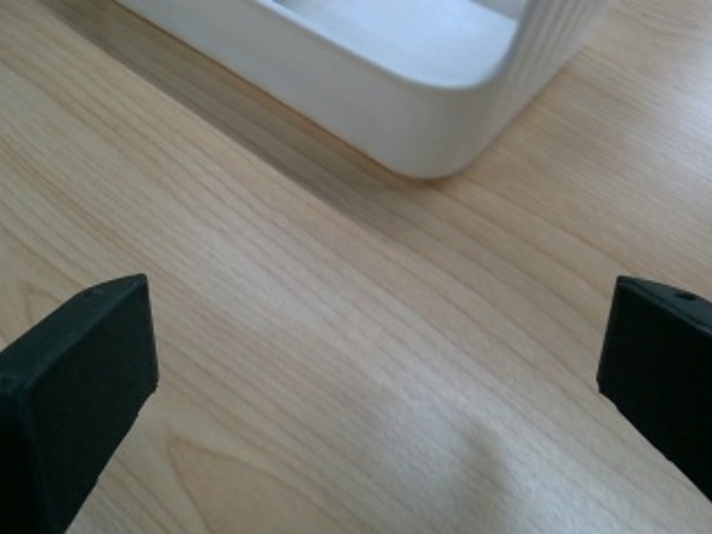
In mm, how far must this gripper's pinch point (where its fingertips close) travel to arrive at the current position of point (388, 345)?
39

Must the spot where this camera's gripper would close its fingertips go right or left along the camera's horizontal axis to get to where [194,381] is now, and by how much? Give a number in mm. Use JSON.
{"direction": "left", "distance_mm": 50}

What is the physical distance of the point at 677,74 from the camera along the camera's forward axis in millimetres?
216

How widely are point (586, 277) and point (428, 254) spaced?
0.170ft

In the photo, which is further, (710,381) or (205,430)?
(205,430)

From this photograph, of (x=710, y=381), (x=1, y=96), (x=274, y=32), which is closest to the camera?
(x=710, y=381)

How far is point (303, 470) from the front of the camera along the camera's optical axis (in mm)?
128

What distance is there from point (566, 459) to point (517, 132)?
123 mm

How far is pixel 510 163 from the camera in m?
0.186

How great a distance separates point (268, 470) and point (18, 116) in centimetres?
17.5

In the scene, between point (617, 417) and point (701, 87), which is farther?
point (701, 87)

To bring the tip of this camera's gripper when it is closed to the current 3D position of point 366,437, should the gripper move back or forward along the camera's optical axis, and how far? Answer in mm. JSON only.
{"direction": "forward", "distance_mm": 20}

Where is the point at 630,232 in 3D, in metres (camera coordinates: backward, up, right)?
(-0.172, 0.012, 0.095)

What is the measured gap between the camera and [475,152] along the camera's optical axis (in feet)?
0.563

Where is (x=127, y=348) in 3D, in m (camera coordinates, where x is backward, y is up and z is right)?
(-0.077, -0.013, -0.037)

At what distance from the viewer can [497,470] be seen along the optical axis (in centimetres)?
13.0

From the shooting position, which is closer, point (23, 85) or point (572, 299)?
point (572, 299)

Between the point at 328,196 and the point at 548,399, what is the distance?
97mm

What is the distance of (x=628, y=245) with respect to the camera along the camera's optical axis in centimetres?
16.9

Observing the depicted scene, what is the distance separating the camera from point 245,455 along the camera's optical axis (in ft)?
0.423

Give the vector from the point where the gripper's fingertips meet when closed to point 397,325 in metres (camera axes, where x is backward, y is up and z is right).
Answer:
(-0.037, -0.012, 0.009)

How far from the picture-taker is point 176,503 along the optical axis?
122mm

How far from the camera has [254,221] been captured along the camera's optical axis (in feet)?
0.551

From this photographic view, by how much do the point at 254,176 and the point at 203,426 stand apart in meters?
0.090

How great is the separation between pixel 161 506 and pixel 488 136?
0.500 feet

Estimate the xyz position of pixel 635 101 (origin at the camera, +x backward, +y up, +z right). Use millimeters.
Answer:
(-207, 69, 116)

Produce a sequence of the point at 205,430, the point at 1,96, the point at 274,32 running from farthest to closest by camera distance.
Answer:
the point at 1,96, the point at 274,32, the point at 205,430
